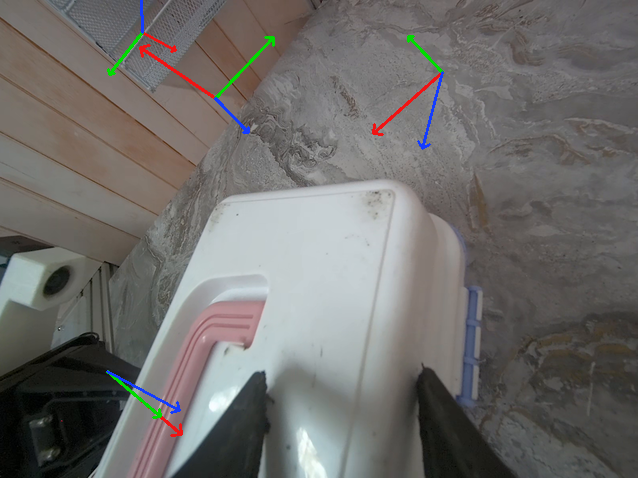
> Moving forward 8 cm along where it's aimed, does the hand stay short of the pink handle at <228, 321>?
nope
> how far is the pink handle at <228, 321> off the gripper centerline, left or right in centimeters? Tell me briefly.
About 5.0 cm left, I think.
